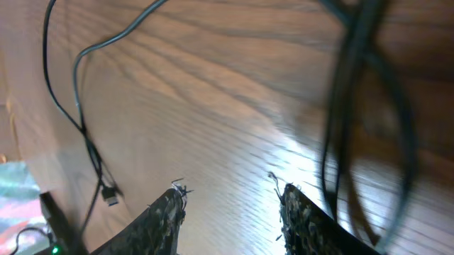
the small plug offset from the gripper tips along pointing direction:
6.1 inches
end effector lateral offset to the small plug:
left: 5.8 inches
